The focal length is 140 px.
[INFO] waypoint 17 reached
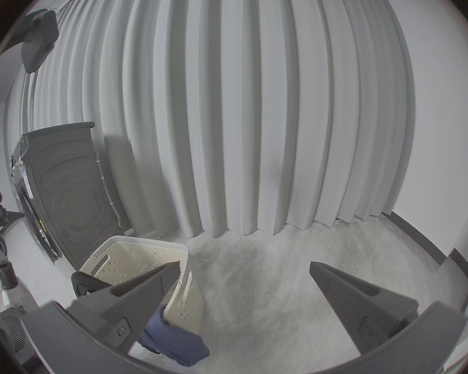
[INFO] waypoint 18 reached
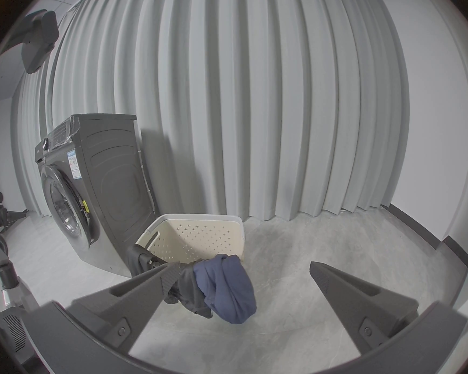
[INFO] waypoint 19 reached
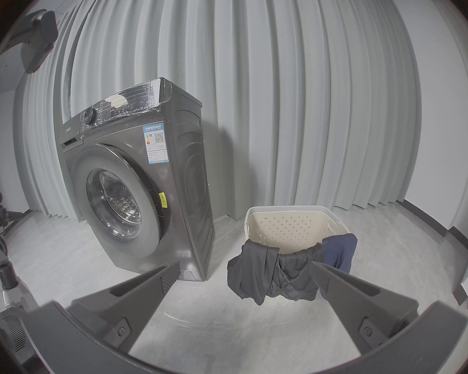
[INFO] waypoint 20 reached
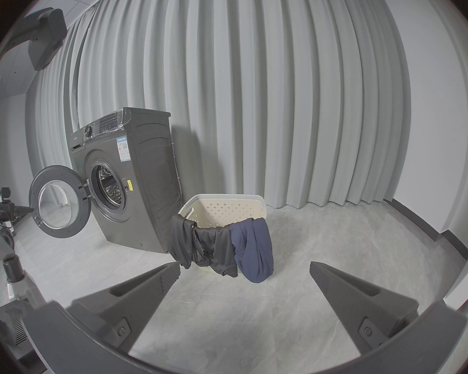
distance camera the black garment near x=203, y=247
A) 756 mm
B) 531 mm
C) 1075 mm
B) 531 mm

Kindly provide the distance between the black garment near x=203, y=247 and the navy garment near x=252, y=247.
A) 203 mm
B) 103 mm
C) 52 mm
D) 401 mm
A) 203 mm

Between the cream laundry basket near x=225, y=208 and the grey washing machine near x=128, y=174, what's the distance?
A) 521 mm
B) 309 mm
A) 521 mm

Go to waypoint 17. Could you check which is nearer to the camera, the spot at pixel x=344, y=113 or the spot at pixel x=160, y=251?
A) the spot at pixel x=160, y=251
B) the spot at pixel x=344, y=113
A) the spot at pixel x=160, y=251

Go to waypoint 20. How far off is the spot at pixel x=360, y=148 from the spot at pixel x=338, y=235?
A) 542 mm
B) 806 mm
B) 806 mm

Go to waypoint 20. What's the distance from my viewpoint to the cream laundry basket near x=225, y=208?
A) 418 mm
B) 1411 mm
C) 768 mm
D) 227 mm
C) 768 mm

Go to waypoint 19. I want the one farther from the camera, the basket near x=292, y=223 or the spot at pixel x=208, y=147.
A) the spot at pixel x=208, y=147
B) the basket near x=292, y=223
A) the spot at pixel x=208, y=147

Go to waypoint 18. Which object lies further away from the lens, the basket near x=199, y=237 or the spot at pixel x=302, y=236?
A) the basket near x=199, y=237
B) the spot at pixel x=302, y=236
B) the spot at pixel x=302, y=236

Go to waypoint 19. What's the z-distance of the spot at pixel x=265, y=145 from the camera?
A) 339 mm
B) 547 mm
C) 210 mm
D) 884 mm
D) 884 mm

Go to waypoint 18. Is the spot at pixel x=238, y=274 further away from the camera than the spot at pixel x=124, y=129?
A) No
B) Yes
A) No

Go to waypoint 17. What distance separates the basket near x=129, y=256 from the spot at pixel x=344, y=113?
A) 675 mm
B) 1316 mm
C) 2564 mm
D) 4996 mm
B) 1316 mm

